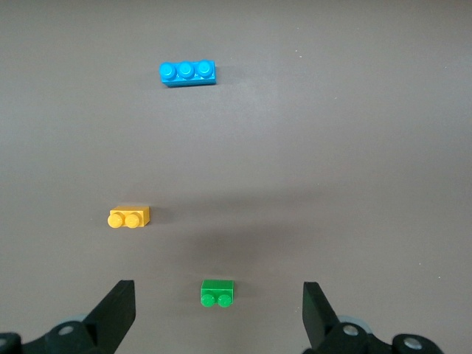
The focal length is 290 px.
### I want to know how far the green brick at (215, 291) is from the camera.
55.3 centimeters

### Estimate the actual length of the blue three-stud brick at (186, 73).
9.5 centimeters

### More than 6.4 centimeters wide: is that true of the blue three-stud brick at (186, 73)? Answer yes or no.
no

